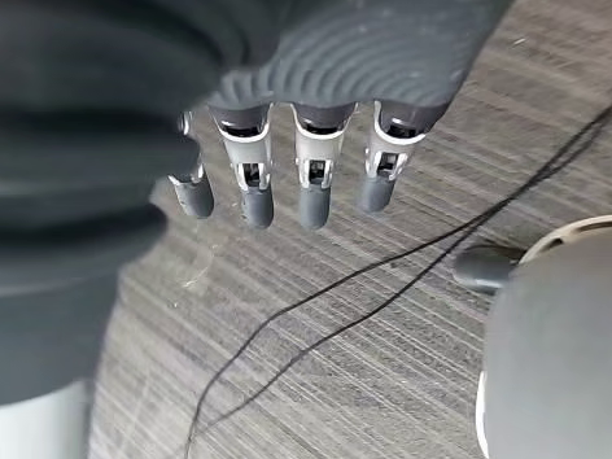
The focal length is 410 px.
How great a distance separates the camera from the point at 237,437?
774mm

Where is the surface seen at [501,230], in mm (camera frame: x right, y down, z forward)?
(284, 4, 622)

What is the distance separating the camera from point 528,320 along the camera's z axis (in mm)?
101

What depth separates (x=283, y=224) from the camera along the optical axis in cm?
74.4

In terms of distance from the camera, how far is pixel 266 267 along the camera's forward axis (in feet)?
2.478

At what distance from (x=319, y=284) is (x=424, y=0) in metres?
0.655

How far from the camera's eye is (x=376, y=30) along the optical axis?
0.081 m

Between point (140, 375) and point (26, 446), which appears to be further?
point (140, 375)

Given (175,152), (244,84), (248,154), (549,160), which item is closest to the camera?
(175,152)

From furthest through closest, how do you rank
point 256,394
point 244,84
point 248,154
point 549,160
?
point 256,394 > point 549,160 > point 248,154 > point 244,84

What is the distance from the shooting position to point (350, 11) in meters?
0.074

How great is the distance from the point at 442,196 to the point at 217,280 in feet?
1.438

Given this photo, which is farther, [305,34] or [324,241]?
[324,241]

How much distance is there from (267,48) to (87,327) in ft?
0.179

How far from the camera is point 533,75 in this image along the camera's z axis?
2.049 ft

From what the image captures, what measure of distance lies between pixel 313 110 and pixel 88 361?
0.335ft

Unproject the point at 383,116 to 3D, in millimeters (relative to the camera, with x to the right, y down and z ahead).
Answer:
(25, -37, 143)

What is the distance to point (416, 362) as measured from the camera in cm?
65.3

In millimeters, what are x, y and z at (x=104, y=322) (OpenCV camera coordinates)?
(-33, 15, 63)

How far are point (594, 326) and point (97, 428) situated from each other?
44.38 inches

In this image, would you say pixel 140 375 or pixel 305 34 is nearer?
pixel 305 34

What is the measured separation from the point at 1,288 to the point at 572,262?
0.109 m

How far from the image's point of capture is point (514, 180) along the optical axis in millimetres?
620
